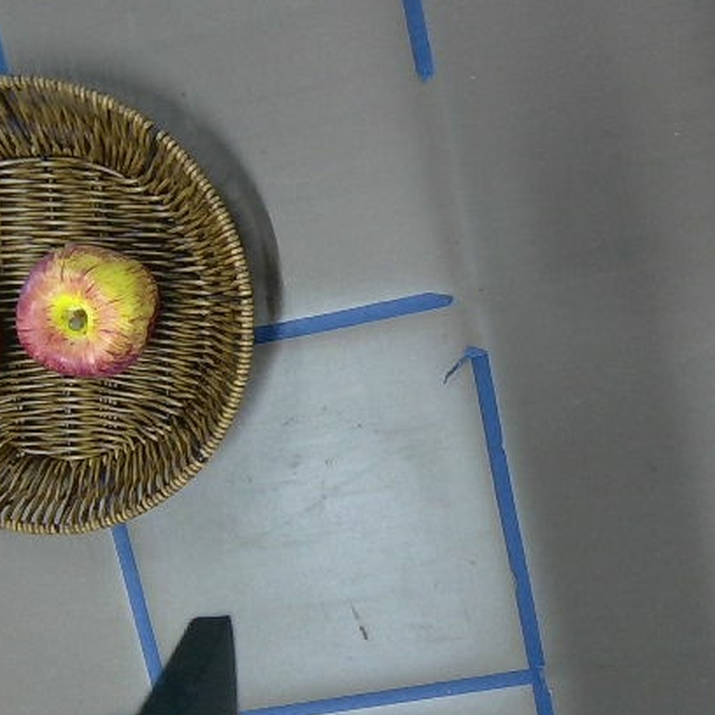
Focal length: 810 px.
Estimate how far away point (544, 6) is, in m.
0.43
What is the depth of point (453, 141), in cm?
44.8
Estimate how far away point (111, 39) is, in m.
0.45
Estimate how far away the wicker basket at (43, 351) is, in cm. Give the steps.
Real size ≈ 24.7 cm
Edge pixels: (43, 79), (43, 531)
Apparent size = 531 - 79 = 452 px
Distance from the camera = focal length · real size / apparent size = 810 · 24.7 / 452 = 44.3 cm
